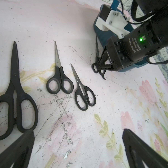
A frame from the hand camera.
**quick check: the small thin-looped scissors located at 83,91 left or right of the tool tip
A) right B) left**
A

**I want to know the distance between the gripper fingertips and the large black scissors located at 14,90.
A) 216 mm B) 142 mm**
B

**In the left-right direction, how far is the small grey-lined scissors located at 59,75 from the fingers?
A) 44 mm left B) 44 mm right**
A

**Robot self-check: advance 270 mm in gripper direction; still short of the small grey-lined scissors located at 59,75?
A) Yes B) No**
B

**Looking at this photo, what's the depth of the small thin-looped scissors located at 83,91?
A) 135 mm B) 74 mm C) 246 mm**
C

